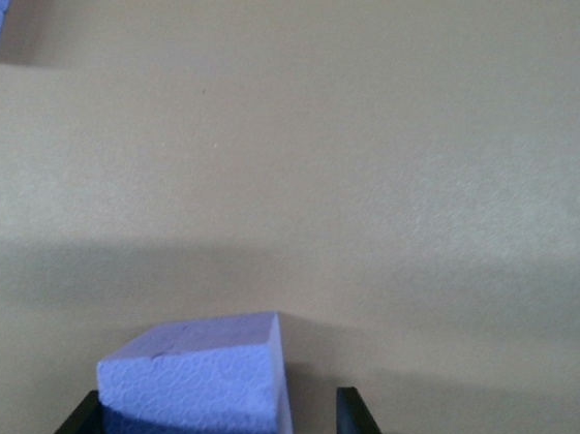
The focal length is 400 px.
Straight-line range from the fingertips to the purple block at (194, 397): 3.6 cm.
